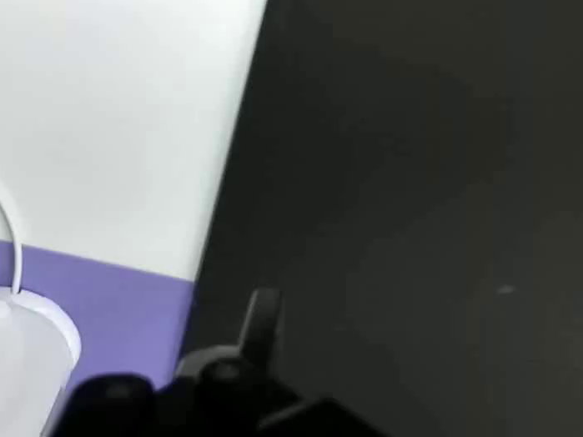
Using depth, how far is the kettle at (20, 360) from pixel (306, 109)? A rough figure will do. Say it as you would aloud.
thirteen inches
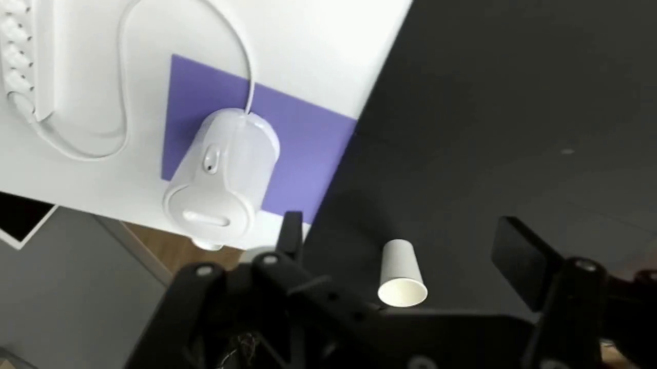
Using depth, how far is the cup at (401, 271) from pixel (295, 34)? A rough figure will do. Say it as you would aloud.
seventeen inches
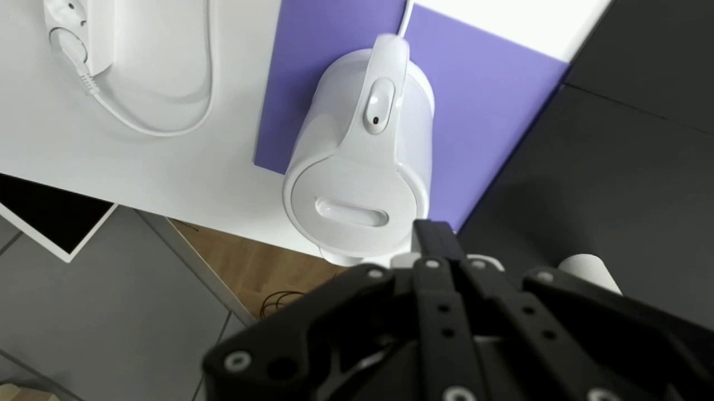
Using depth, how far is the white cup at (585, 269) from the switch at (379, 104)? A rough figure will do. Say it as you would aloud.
seventeen inches
